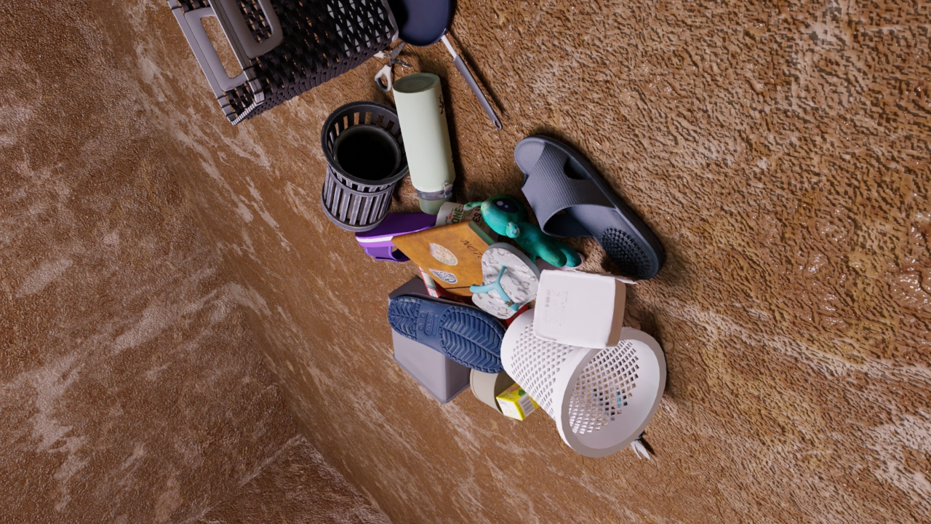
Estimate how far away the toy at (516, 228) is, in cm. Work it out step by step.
Edge pixels: (486, 199), (574, 266)
True size across the line of sight ≈ 16.1 cm
Apparent size = sqrt((574 - 486)^2 + (266 - 199)^2) = 111 px
Focal length ≈ 670 px
Depth = focal length * true size / apparent size = 670 * 16.1 / 111 = 97.2 cm
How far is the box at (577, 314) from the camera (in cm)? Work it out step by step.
Edge pixels: (535, 302), (623, 316)
True size across the line of sight ≈ 12.2 cm
Apparent size = sqrt((623 - 535)^2 + (316 - 302)^2) = 89 px
Depth = focal length * true size / apparent size = 670 * 12.2 / 89 = 91.8 cm
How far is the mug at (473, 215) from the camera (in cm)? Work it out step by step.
Edge pixels: (436, 216), (496, 237)
True size across the line of sight ≈ 10.7 cm
Apparent size = sqrt((496 - 436)^2 + (237 - 216)^2) = 64 px
Depth = focal length * true size / apparent size = 670 * 10.7 / 64 = 112.0 cm
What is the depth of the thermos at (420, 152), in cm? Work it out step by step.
Edge pixels: (409, 74), (438, 212)
True size across the line of sight ≈ 23.1 cm
Apparent size = sqrt((438 - 409)^2 + (212 - 74)^2) = 141 px
Depth = focal length * true size / apparent size = 670 * 23.1 / 141 = 109.8 cm
